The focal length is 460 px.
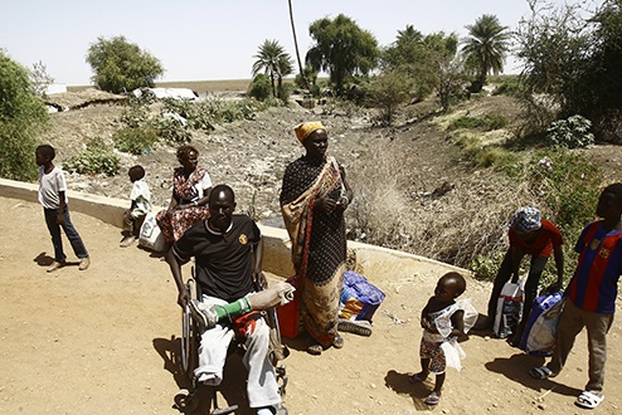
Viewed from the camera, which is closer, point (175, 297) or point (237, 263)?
point (237, 263)

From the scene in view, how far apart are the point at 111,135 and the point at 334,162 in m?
14.5

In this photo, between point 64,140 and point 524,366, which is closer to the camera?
point 524,366

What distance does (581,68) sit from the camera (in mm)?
14687

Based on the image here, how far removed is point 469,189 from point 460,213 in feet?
6.37

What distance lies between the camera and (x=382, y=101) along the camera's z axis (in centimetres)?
2859

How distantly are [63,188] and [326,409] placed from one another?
336 centimetres

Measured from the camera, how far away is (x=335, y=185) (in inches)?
140

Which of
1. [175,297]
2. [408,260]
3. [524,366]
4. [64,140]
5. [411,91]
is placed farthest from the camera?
[411,91]

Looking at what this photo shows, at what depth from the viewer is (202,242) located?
3.16 meters

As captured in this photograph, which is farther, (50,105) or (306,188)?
(50,105)

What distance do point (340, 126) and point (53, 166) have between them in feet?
78.8

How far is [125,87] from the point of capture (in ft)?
128

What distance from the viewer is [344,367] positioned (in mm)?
3707

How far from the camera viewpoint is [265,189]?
12.7m

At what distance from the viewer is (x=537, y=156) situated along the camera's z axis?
9.60 metres

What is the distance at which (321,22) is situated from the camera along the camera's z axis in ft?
161

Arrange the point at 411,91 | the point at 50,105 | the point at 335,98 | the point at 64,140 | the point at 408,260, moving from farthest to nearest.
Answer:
the point at 335,98, the point at 411,91, the point at 50,105, the point at 64,140, the point at 408,260

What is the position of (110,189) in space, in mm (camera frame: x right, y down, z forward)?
(-4821, -447, 11328)

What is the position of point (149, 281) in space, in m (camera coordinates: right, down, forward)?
(-1.65, 0.75, 4.84)

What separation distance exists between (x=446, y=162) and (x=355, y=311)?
12509mm

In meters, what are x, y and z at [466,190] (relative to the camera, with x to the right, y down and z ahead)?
(2.77, -0.31, 8.13)

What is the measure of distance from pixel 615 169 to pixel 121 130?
14.8m
